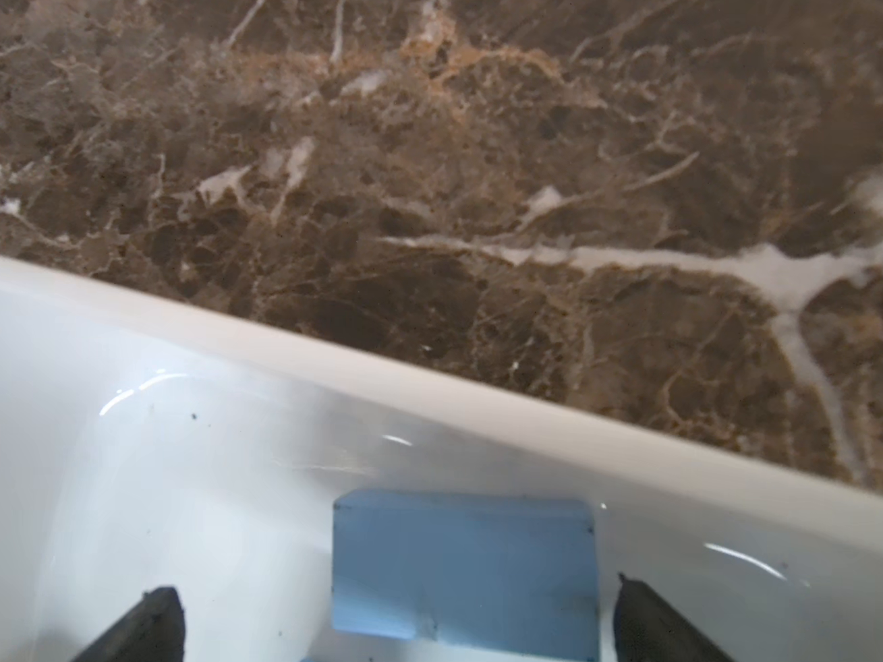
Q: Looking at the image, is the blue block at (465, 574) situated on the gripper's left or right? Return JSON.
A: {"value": "right"}
